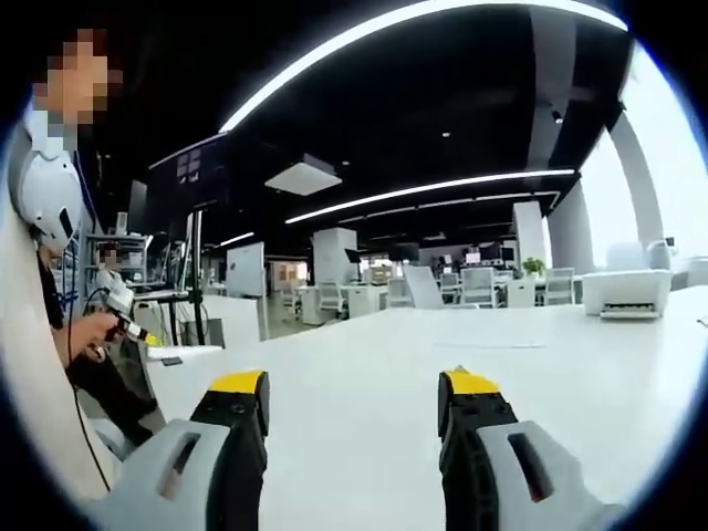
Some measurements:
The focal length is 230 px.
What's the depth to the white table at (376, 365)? Close to 454 millimetres.
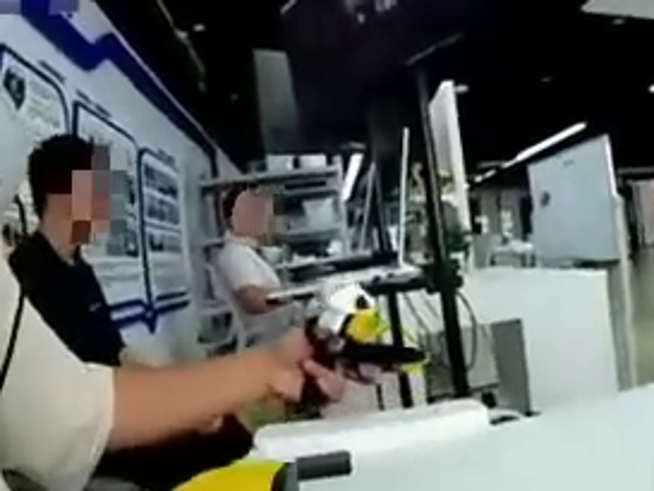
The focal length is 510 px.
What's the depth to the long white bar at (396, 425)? Close to 449 millimetres.
